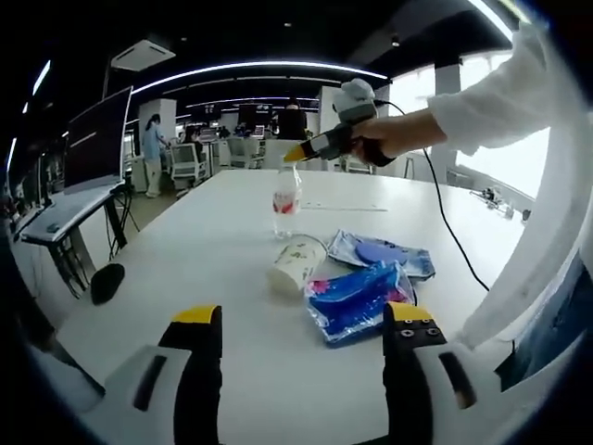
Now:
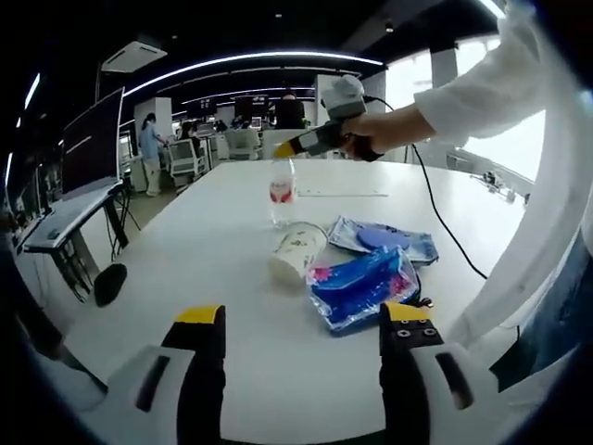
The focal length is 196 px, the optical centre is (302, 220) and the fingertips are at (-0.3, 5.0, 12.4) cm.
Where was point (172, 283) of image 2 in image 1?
[170, 286]
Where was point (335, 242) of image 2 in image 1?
[334, 255]
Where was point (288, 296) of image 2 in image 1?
[286, 306]
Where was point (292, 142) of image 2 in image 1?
[303, 145]
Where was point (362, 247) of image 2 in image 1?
[360, 261]
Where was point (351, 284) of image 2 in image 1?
[349, 297]
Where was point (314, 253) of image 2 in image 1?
[313, 266]
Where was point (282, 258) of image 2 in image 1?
[281, 269]
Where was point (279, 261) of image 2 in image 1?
[278, 272]
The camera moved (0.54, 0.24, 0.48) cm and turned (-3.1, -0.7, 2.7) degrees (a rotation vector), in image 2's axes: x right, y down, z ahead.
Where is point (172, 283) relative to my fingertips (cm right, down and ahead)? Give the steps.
Match in image 1: (170, 286)
Lens distortion: too large to triangulate
Depth ≈ 26.3 cm
Right of the camera ≈ -21.7 cm
Down from the camera ≈ 10.5 cm
From the fingertips = (right, down, depth) - fingertips = (-21.7, 10.5, 26.3) - (-0.3, 5.0, 12.4) = (-21.4, 5.5, 13.9) cm
Between the fingers? no
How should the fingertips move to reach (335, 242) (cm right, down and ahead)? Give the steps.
Match in image 1: (334, 255)
Lens distortion: small
Without the rotation = (334, 255) rotated by (3.1, 0.7, -2.7) degrees = (338, 243)
Shift in x = 338 - 335 = 3 px, too small to triangulate
Depth ≈ 35.3 cm
Right of the camera ≈ 6.1 cm
Down from the camera ≈ 4.0 cm
From the fingertips = (right, down, depth) - fingertips = (6.1, 4.0, 35.3) - (-0.3, 5.0, 12.4) = (6.4, -1.0, 22.9) cm
Between the fingers? no
